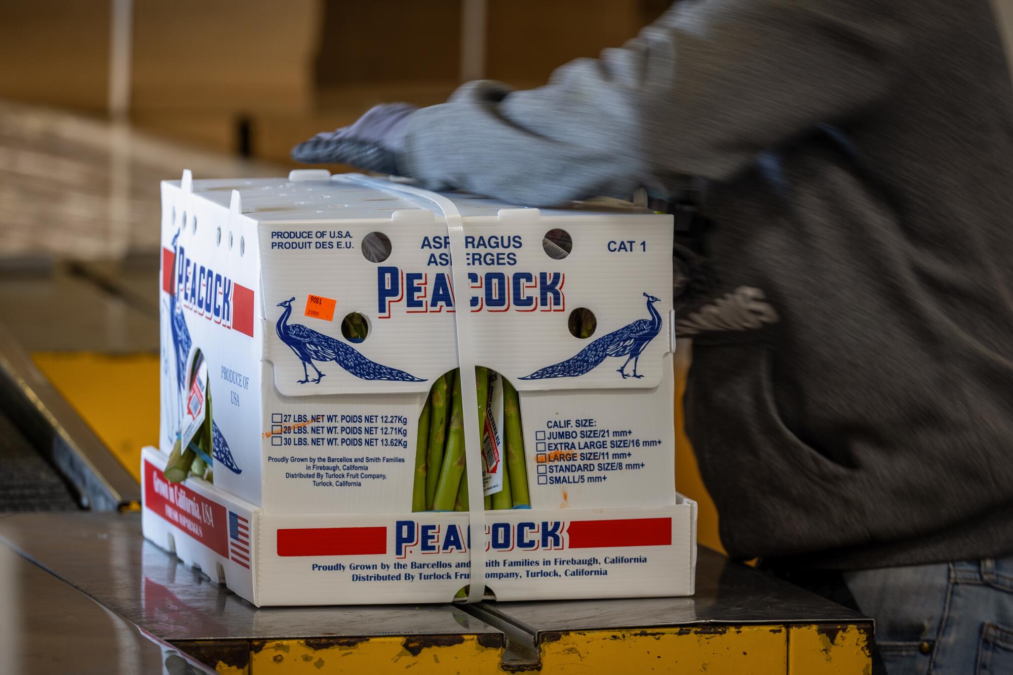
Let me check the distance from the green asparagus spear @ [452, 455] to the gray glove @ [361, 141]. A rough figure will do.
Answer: 1 foot.
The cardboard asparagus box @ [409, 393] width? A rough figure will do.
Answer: 1 foot.
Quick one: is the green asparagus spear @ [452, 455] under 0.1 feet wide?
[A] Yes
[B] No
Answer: [A]
